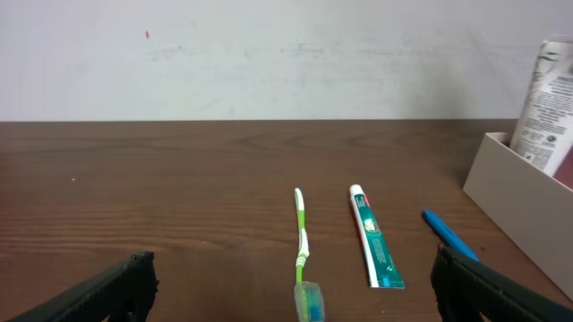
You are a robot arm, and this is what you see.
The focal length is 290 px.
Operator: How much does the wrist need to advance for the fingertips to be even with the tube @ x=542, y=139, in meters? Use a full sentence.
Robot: Depth-wise, along the approach, the tube @ x=542, y=139 lies in front of the fingers by 0.230 meters.
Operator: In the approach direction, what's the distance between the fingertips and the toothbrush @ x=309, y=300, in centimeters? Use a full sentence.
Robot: The along-axis distance from the fingertips to the toothbrush @ x=309, y=300 works out to 10.3 centimeters.
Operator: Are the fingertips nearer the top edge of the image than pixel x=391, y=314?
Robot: Yes.
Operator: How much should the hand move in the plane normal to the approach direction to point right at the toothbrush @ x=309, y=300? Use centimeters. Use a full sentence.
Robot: Move the gripper 1.9 centimeters to the right and 14.8 centimeters down.
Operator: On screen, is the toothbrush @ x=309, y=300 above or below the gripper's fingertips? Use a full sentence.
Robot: In the picture, the toothbrush @ x=309, y=300 is below the gripper's fingertips.
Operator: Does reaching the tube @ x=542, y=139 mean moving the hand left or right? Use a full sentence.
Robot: In the photo, the tube @ x=542, y=139 is found to the right of the gripper.
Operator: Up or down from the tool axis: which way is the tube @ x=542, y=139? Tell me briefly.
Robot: Shift down.
